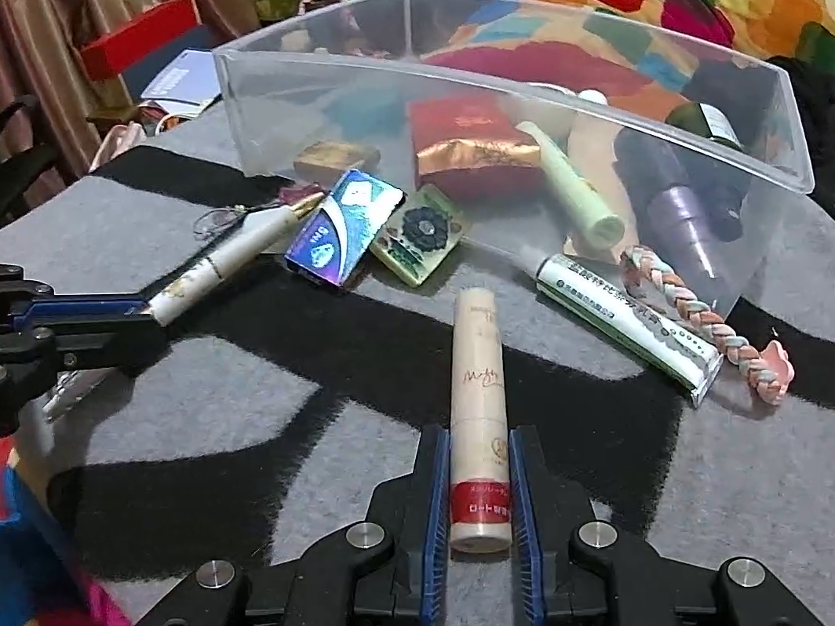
If someone pokes the right side of the toothpaste tube at column 628, row 325 from the camera's perspective, does it slide closer or farther with respect to the red pouch?
Answer:
closer
To switch this shot from landscape to portrait, suppose you rotate it a quarter turn to the right, clockwise. Would the purple bottle at column 679, row 203 then sit below or above the red pouch?
Answer:
below
If the green tube at column 573, row 187 were pushed to the right in the image, would it end up nearer the photo's centre?
Answer:
no
If the arm must grab whichever item is horizontally nearer the right edge of the image, which does it take, the purple bottle at column 679, row 203 or the beige tube at column 479, row 399?
Answer:
the purple bottle
